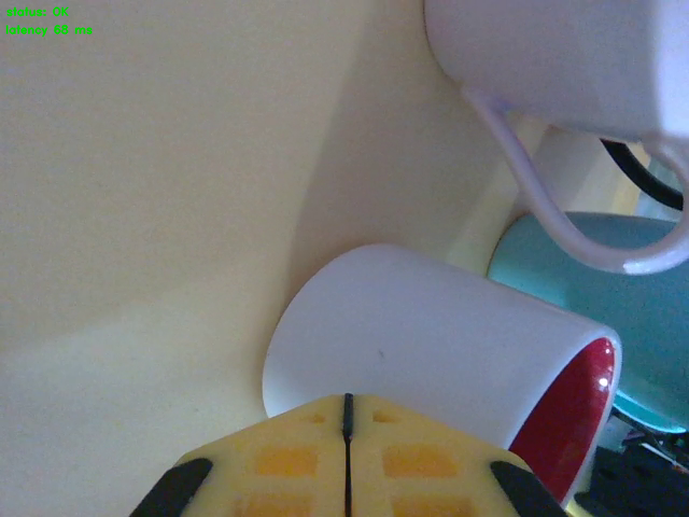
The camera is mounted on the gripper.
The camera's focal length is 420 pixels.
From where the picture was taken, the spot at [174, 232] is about 108 millimetres away.
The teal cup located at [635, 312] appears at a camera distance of 163 millimetres.
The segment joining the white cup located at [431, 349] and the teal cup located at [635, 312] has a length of 103 millimetres.
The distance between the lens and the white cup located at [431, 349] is 112 millimetres.
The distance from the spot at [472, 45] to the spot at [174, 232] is 101 millimetres.
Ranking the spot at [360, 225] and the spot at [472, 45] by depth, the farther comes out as the spot at [360, 225].
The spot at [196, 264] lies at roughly 114 millimetres from the camera.
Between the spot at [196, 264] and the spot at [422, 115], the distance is 94 millimetres.
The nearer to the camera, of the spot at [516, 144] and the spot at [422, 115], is the spot at [516, 144].
